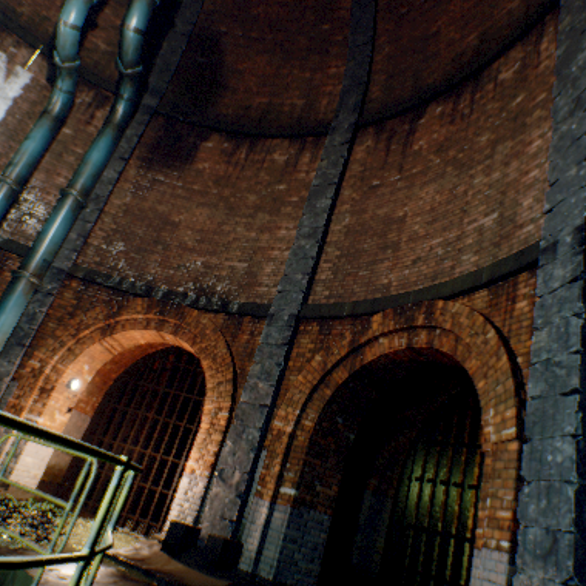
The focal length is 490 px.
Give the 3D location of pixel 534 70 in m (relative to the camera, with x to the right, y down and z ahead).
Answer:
(3.83, -3.53, 7.84)

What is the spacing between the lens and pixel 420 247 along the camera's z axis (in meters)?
8.37

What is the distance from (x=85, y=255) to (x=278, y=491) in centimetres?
690

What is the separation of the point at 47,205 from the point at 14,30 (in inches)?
176

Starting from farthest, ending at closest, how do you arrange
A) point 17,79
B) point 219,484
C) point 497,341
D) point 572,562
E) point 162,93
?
point 162,93 > point 17,79 > point 219,484 > point 497,341 > point 572,562

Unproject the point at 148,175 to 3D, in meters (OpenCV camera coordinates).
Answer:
(-3.59, -2.94, 12.31)

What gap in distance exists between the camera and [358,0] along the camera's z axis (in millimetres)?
12569

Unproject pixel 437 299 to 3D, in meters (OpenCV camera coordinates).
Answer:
(2.11, 0.10, 7.21)

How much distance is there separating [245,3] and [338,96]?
13.8ft

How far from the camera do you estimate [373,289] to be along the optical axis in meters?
8.73

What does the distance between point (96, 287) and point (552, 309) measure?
30.2 ft

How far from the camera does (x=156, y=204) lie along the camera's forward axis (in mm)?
11999

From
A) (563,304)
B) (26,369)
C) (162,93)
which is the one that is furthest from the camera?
(162,93)

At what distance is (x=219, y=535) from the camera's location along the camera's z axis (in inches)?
295

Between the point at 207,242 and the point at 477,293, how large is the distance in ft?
21.7

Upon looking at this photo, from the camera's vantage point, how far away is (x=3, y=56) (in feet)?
38.4

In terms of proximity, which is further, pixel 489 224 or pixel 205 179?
pixel 205 179

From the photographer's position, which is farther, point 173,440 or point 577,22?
point 173,440

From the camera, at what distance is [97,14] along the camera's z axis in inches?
516

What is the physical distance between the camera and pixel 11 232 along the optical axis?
10.9 metres

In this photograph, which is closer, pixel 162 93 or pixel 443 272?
pixel 443 272

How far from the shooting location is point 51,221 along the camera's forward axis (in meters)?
10.8

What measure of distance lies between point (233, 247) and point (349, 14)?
7.01m
